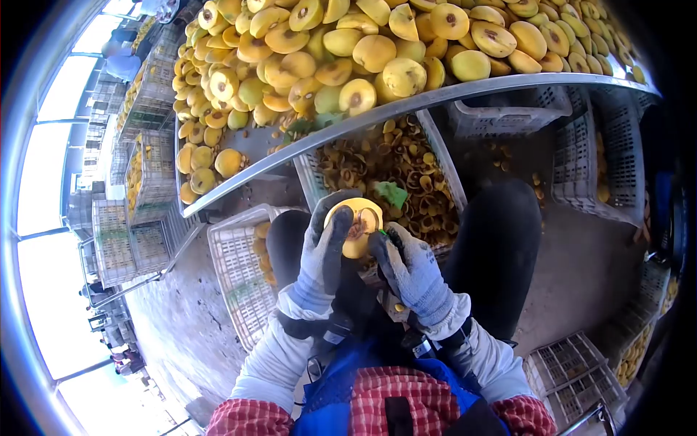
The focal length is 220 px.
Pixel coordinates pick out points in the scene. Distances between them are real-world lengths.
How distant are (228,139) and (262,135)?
0.134 m

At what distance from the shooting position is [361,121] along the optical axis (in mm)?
305

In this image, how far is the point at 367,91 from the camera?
300 millimetres

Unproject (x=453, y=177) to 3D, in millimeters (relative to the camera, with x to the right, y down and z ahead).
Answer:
(227, -103, 424)

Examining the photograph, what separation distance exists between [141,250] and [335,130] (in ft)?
4.717

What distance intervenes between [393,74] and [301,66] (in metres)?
0.162

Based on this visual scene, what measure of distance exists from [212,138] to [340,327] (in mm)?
556

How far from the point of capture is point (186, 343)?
1571mm

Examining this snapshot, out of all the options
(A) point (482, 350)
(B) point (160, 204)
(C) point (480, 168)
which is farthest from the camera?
(B) point (160, 204)

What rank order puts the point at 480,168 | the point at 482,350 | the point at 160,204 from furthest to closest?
the point at 160,204
the point at 480,168
the point at 482,350

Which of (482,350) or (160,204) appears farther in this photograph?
(160,204)

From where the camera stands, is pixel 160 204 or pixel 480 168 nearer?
pixel 480 168

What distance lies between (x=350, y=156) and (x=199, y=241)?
1.209 metres

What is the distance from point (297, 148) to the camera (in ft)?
1.149

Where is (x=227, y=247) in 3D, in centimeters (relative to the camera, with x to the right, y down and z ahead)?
(-47.6, 8.6, 80.5)

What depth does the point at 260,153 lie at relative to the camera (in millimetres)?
451

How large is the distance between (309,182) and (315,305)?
370 millimetres

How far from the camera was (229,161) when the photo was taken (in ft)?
1.436

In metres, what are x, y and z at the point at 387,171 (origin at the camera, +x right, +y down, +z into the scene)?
(0.112, -0.148, 0.586)

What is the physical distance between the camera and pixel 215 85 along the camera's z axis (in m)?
0.347

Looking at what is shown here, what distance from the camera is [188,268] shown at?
1.290 metres

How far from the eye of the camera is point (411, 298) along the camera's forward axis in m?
0.244

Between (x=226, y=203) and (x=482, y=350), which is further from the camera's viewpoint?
(x=226, y=203)
